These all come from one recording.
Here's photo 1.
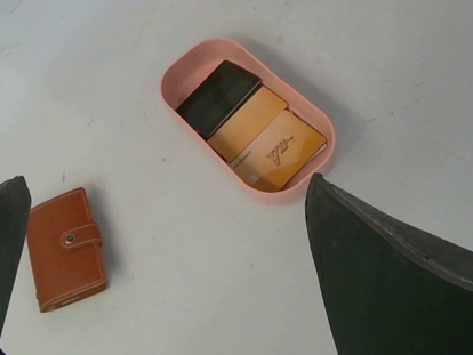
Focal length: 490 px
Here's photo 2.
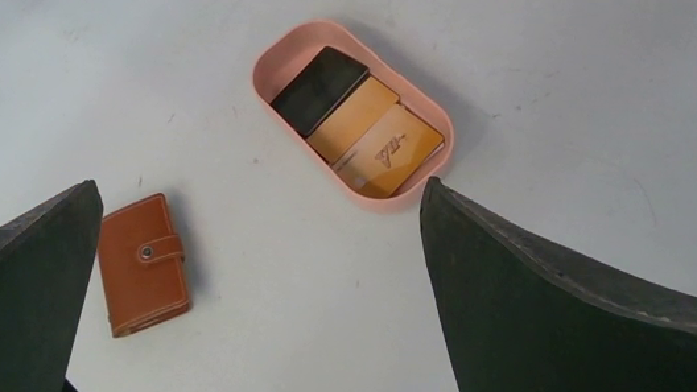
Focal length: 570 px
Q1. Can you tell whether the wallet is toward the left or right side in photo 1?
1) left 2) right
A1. 1)

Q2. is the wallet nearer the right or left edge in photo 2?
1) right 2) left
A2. 2)

